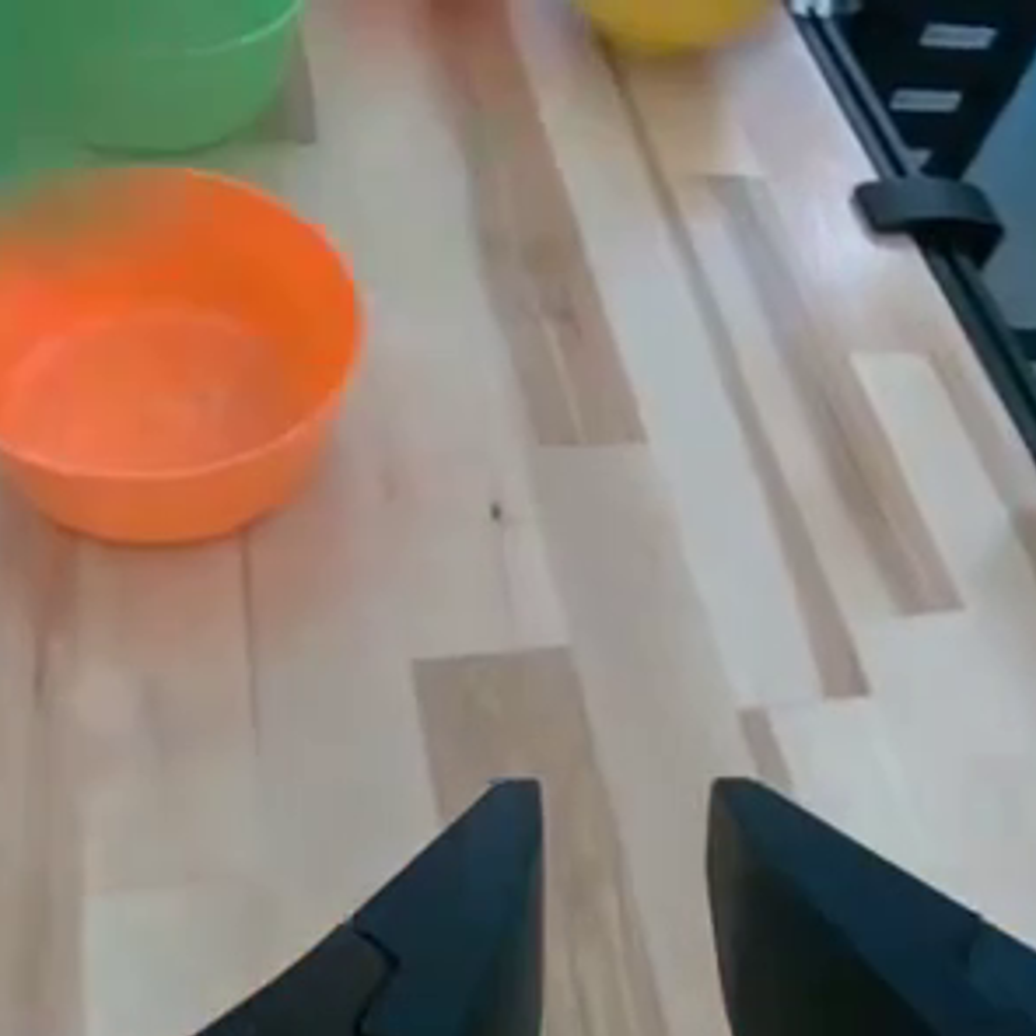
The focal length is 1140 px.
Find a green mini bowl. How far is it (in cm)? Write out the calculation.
Location: (190, 82)
Opposite edges: (96, 78), (285, 78)
Size in the image = 285 − 96 = 189 px
Physical size ≈ 6.7 cm
Depth = focal length × physical size / size in the image = 1140 × 6.7 / 189 = 40.4 cm
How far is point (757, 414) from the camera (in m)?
0.390
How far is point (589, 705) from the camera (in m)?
0.318
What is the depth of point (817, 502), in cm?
37.3
